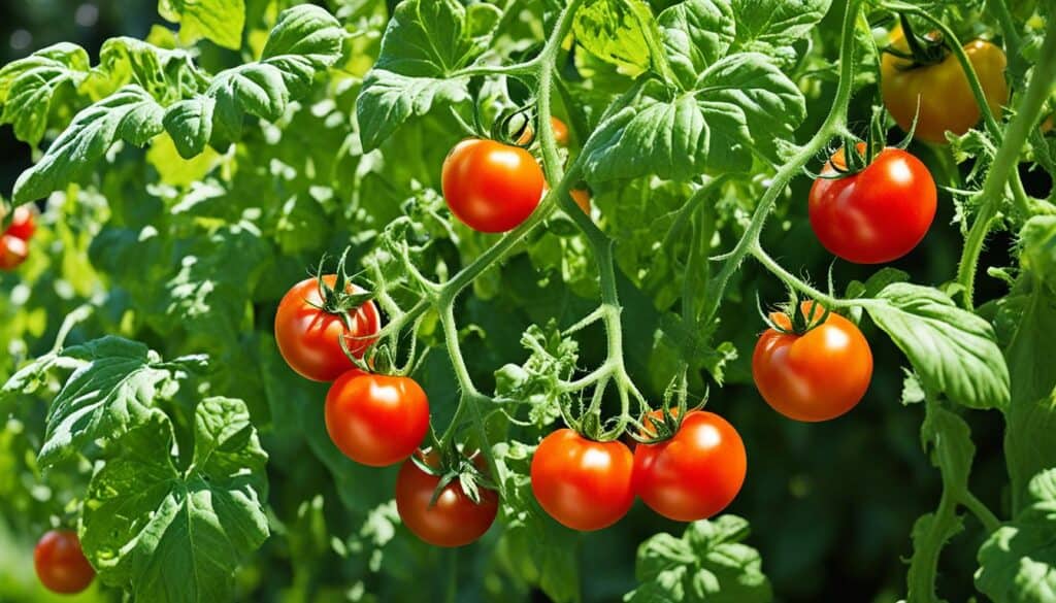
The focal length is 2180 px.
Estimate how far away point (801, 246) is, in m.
1.080
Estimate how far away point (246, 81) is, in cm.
90.5
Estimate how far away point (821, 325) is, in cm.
86.4
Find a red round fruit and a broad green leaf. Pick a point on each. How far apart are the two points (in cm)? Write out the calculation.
Red round fruit: at (873, 207), depth ≈ 85.8 cm
Broad green leaf: at (698, 124), depth ≈ 80.9 cm
Gap across the image ≈ 7.8 cm
Depth gap = 85.8 − 80.9 = 4.9 cm
Straight-line distance = √(gap across the image² + depth gap²) = √(7.8² + 4.9²) = 9.2 cm
